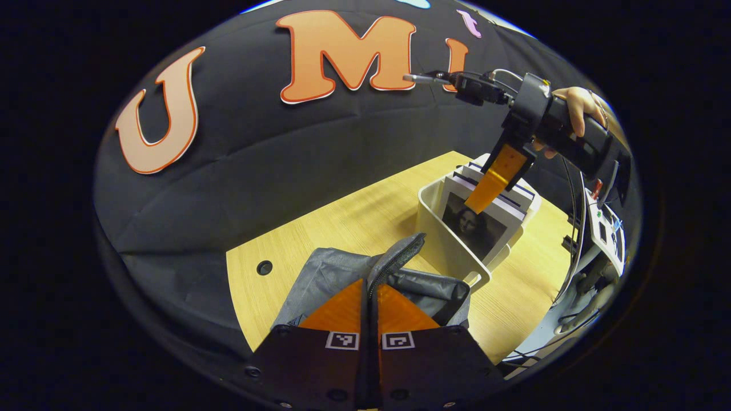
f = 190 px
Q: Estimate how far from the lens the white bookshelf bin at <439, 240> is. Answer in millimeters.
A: About 363 millimetres.
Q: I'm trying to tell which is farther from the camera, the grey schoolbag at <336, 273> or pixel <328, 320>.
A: That's the grey schoolbag at <336, 273>.
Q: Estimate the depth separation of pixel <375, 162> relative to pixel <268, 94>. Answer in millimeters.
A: Pixel <375, 162> is farther by 339 millimetres.
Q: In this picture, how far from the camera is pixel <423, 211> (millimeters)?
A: It's roughly 379 millimetres from the lens.
